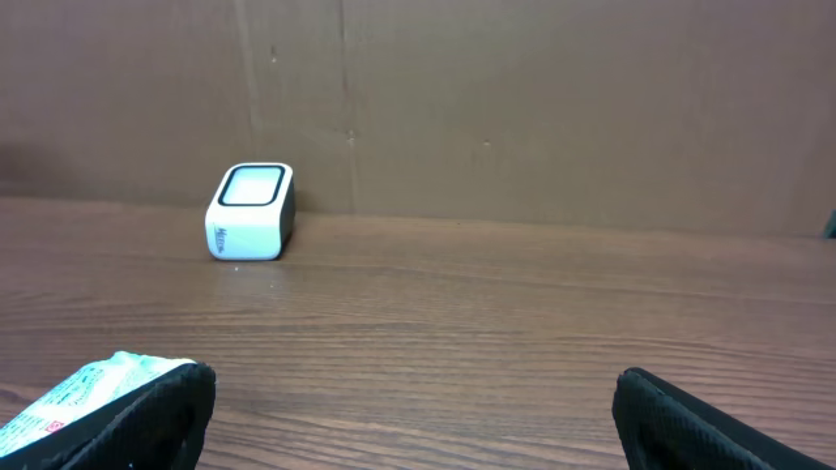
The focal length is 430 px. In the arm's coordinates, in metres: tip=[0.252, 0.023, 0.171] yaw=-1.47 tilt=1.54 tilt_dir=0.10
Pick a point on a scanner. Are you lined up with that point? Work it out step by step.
Scanner: at (251, 212)
Spot straight below the gripper: below the image
Offset right in the image ≈ -0.194 m
Offset up in the image ≈ 0.383 m
Image right, in the arm's axes = (cos(yaw), sin(yaw)) = (cos(-1.47), sin(-1.47)) = (0.101, -0.995)
Image up, in the arm's axes = (-sin(yaw), cos(yaw)) = (0.995, 0.101)
Move = offset right × image right + offset up × image up = -0.194 × (0.101, -0.995) + 0.383 × (0.995, 0.101) = (0.361, 0.232) m
New position = tip + move = (0.252, 0.023) + (0.361, 0.232) = (0.613, 0.255) m
Distance to move = √(0.361² + 0.232²) = 0.429 m
Lined up (within 0.02 m)? 0.429 ≥ 0.02, so no
